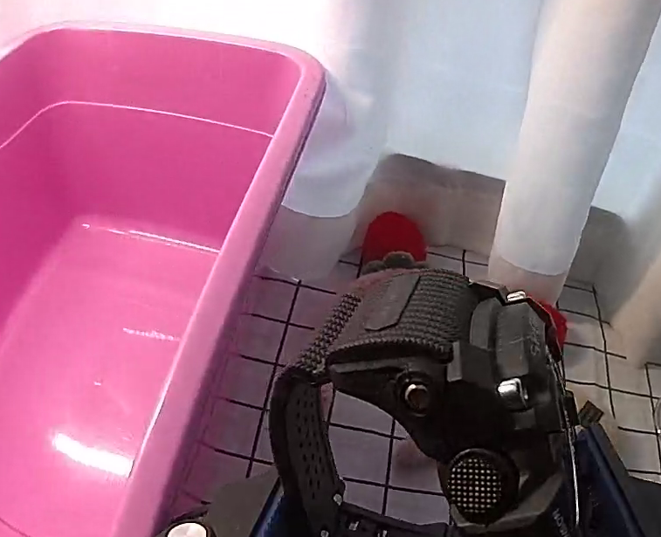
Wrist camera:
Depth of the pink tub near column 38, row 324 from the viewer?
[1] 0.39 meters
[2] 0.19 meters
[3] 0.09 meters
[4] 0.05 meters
[1]
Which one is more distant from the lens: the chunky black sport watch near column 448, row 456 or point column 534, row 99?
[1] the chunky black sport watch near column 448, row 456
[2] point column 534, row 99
[2]
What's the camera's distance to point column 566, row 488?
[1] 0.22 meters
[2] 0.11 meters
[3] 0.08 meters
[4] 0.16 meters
[3]
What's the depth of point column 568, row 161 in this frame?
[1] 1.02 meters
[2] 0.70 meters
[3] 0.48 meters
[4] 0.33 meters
[4]
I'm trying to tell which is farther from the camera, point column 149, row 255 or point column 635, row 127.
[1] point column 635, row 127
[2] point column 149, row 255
[2]
